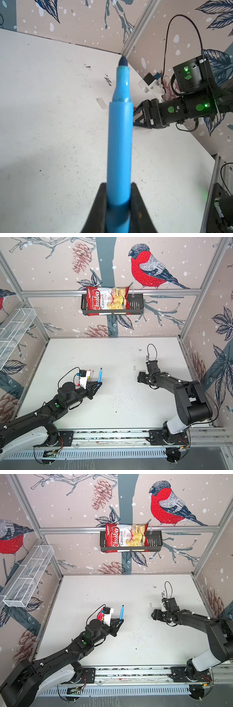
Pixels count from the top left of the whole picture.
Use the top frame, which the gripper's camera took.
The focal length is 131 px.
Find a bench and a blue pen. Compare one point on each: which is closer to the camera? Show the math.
Bench: pixel (12, 100), depth ≈ 26.6 cm
Blue pen: pixel (120, 141), depth ≈ 6.7 cm
Depths: 6.7 < 26.6
Closer: blue pen
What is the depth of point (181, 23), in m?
0.616
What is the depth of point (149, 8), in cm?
69.0
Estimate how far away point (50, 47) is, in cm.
45.7
